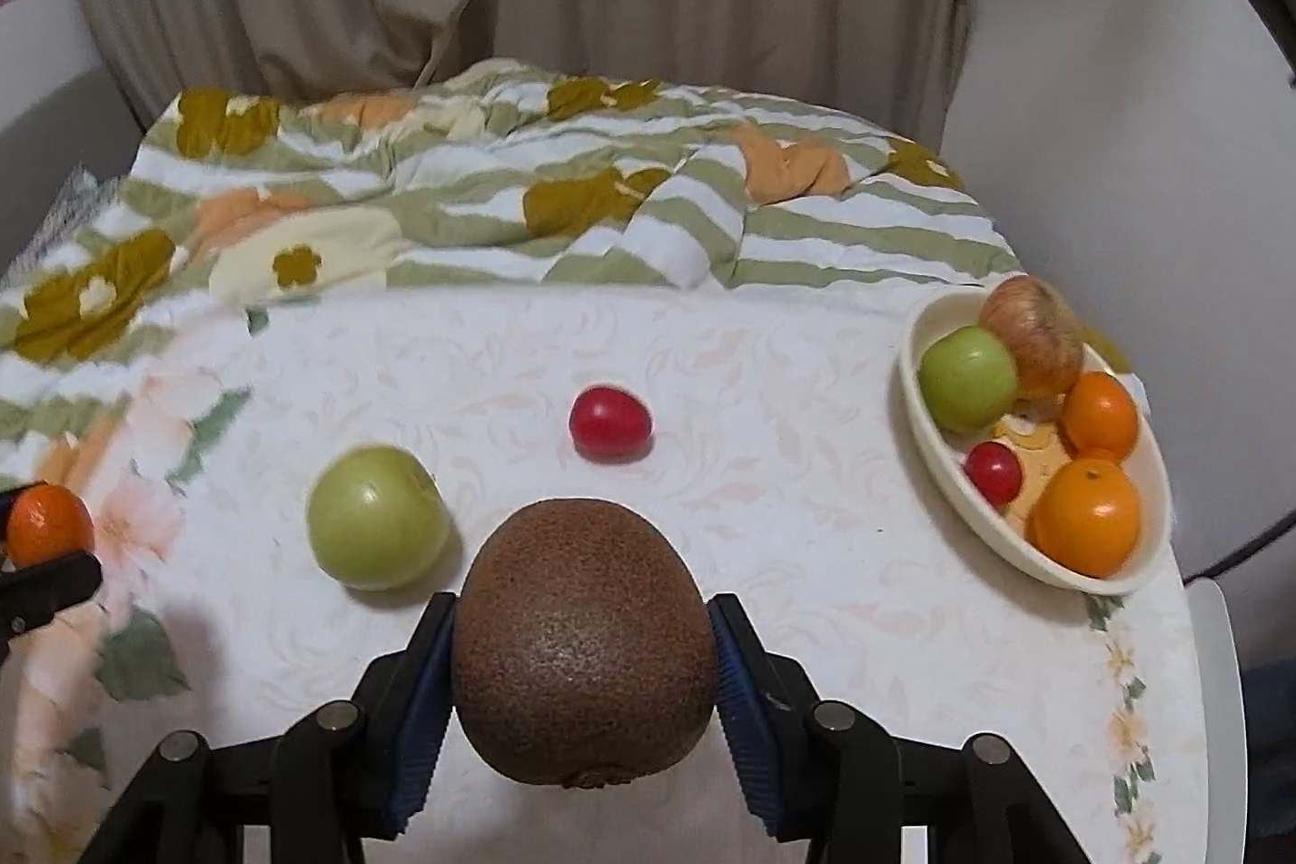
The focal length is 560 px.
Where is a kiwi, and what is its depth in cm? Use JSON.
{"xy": [581, 628], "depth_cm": 9.3}
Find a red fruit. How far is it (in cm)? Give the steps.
Location: (607, 419)
Opposite edges: (569, 422), (651, 422)
Apparent span = 651 - 569 = 82 px
True span: about 3.5 cm
Depth = focal length * true span / apparent span = 560 * 3.5 / 82 = 23.9 cm
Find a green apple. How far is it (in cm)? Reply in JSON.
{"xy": [965, 374], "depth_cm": 21.0}
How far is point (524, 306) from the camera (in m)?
0.304
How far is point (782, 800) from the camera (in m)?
0.062
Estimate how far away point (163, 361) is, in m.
0.297
